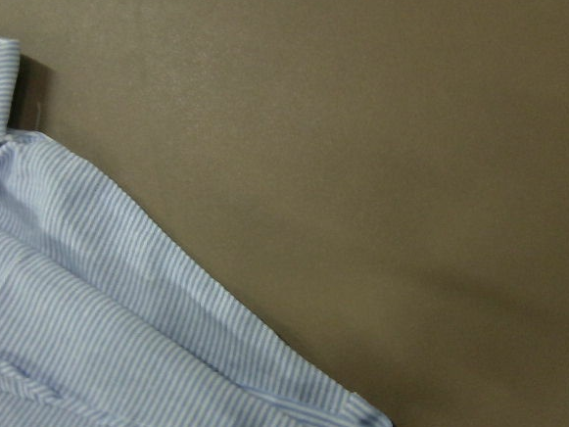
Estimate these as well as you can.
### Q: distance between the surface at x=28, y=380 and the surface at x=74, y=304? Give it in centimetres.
3.4 centimeters.

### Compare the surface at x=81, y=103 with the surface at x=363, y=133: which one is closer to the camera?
The surface at x=363, y=133.

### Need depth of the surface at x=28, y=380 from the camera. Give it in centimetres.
16.7 centimeters.

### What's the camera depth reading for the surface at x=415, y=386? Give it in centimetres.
15.1 centimeters.

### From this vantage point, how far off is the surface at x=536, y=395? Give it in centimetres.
14.3 centimeters.

